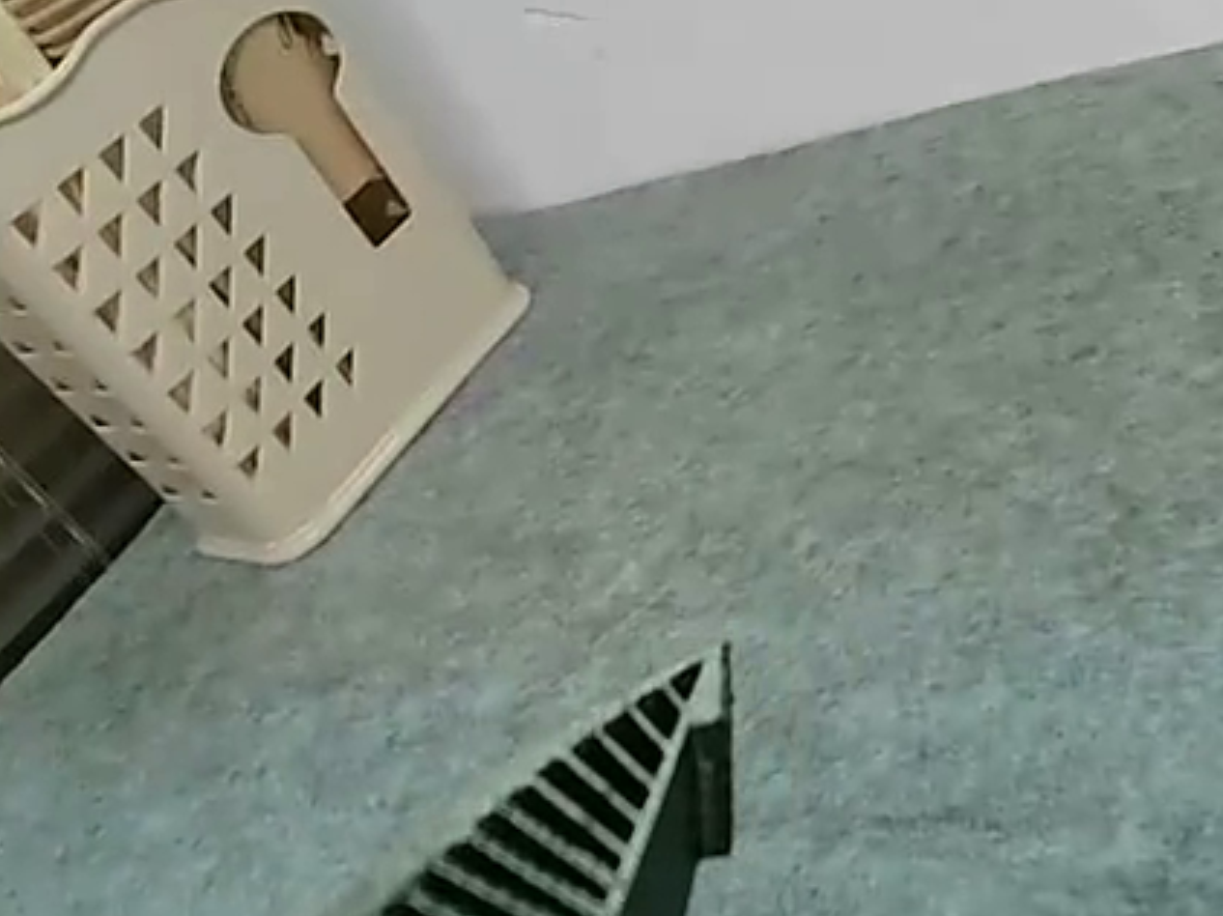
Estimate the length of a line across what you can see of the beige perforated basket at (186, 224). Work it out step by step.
Actual size ≈ 14.7 cm
Edge pixels: (67, 63), (359, 496)
Size in the image = √((359 − 67)² + (496 − 63)²) = 522 px
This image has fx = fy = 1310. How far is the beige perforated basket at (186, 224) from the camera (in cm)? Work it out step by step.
Distance = focal length × actual size ÷ size in the image = 1310 × 14.7 ÷ 522 = 36.9 cm
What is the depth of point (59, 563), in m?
0.507
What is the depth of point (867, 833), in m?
0.242
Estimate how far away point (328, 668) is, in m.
0.360
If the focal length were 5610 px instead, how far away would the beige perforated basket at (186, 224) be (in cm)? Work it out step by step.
Distance = focal length × actual size ÷ size in the image = 5610 × 14.7 ÷ 522 = 158.0 cm
